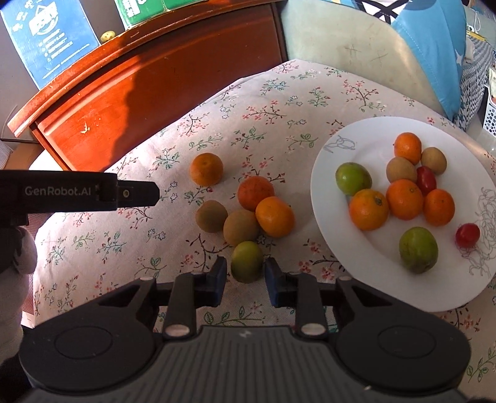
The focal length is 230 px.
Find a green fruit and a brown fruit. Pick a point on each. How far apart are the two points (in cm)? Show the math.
Green fruit: at (419, 251), depth ≈ 12.0 cm
Brown fruit: at (241, 227), depth ≈ 17.8 cm
Gap in the image plane ≈ 12.0 cm
Depth gap = 17.8 - 12.0 = 5.8 cm
Distance = √(gap in the image plane² + depth gap²) = √(12.0² + 5.8²) = 13.3 cm
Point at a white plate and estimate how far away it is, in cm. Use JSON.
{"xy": [355, 144], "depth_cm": 20.6}
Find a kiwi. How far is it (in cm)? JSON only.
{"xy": [400, 168], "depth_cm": 16.1}
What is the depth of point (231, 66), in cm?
34.5
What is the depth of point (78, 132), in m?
0.267
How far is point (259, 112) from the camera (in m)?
0.298
